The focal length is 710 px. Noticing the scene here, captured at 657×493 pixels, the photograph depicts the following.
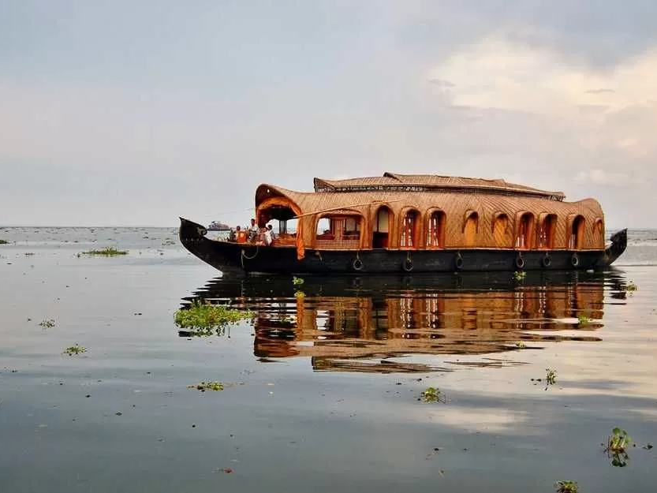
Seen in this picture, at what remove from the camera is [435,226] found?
31600 millimetres

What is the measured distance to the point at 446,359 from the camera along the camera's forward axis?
479 inches

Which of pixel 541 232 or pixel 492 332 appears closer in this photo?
pixel 492 332

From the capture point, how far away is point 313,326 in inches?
626

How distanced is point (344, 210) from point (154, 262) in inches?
698

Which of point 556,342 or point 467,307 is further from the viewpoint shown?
point 467,307

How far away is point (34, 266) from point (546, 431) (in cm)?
3422

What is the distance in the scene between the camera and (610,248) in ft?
125

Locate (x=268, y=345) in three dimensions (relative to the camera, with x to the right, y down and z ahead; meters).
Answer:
(-1.13, 1.88, 13.48)

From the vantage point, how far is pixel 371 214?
29924 mm

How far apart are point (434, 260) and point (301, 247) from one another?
251 inches

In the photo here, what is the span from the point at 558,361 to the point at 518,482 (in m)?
5.87

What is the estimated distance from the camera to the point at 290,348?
13.2 m

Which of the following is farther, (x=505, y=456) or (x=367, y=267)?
(x=367, y=267)

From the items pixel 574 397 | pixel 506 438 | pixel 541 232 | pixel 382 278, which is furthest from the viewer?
pixel 541 232

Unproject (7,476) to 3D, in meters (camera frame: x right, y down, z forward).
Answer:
(-3.04, 2.18, 6.70)

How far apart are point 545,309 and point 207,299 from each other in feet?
32.7

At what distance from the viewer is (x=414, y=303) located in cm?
2076

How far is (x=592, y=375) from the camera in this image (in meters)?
11.1

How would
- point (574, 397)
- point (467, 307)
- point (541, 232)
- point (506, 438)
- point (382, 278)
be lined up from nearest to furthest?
point (506, 438), point (574, 397), point (467, 307), point (382, 278), point (541, 232)

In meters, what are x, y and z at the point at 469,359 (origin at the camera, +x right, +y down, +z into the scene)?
(2.39, 1.91, 12.17)

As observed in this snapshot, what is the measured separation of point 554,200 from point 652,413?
96.8 feet

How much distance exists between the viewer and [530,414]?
8.83 m
